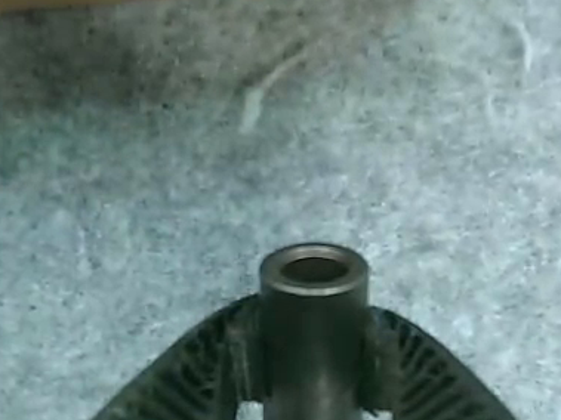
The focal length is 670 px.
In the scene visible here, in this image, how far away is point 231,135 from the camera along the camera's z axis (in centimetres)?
16.0

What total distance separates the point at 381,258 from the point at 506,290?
29mm

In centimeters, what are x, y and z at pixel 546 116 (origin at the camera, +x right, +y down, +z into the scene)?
(6.0, -2.1, 14.4)

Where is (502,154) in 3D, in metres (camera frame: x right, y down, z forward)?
(0.050, -0.013, 0.146)

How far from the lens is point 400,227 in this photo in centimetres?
15.1

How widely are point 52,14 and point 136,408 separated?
10.9 cm

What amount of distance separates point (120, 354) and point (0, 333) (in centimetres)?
3.1

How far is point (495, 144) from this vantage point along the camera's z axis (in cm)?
14.7

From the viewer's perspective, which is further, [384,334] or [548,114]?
[548,114]

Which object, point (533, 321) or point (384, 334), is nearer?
point (384, 334)

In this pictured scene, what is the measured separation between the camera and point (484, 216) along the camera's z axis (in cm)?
14.7

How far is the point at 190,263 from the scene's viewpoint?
0.531ft

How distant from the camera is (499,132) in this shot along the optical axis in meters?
0.147

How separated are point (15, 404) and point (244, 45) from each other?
103 mm

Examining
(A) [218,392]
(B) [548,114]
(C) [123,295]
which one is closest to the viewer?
(A) [218,392]

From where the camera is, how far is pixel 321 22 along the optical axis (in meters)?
0.155

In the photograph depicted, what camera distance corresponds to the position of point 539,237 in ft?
0.475

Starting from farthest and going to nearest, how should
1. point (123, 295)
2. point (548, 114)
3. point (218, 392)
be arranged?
point (123, 295) > point (548, 114) > point (218, 392)

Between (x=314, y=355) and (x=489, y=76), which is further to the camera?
(x=489, y=76)

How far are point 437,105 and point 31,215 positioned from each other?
10.1 cm

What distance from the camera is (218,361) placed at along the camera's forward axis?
0.111 metres

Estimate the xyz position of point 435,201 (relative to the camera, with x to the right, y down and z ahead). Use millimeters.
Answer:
(35, -2, 150)

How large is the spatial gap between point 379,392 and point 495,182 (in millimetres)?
59
